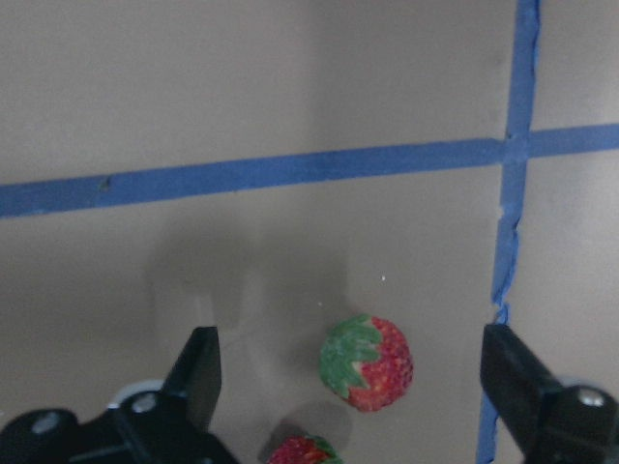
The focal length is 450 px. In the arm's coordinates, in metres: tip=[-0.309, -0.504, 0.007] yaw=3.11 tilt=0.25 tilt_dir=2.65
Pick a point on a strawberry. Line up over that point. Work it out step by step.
Strawberry: pixel (366, 360)
Spot straight below the gripper: (349, 340)
Error right in the picture ≈ 0.002 m
Error up in the picture ≈ 0.000 m
Picture right, in the arm's axes = (cos(yaw), sin(yaw)) = (cos(3.11), sin(3.11)) = (-1.000, 0.032)
Picture up, in the arm's axes = (-sin(yaw), cos(yaw)) = (-0.032, -1.000)
Move = error right × picture right + error up × picture up = 0.002 × (-1.000, 0.032) + 0.000 × (-0.032, -1.000) = (-0.002, 0.000) m
Goal = tip + move = (-0.309, -0.504) + (-0.002, 0.000) = (-0.311, -0.504) m
Length of the move = √((-0.002)² + 0.000²) = 0.002 m
Already lined up (within 0.02 m)? 0.002 < 0.02, so yes
